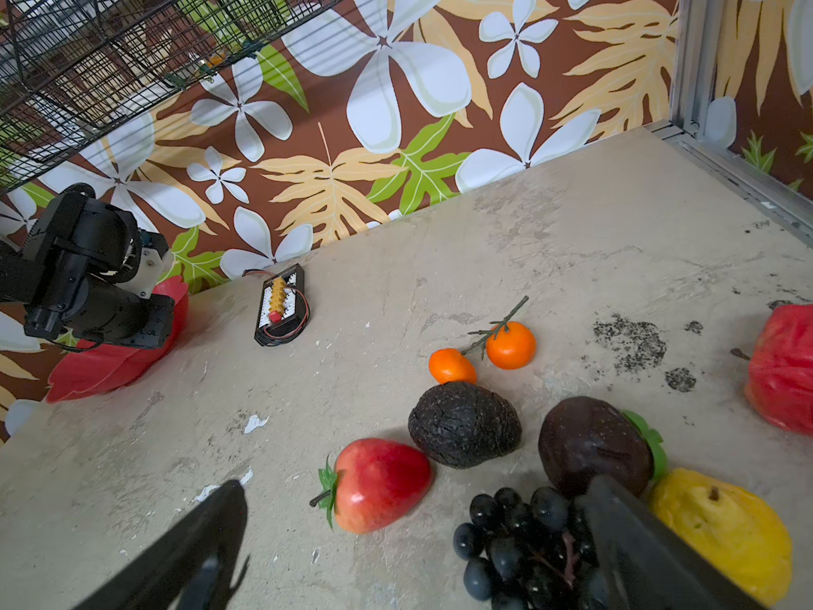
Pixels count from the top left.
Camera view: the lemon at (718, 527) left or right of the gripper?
right
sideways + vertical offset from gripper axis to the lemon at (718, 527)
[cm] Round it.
14 cm right and 7 cm down
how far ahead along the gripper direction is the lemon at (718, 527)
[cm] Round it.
3 cm
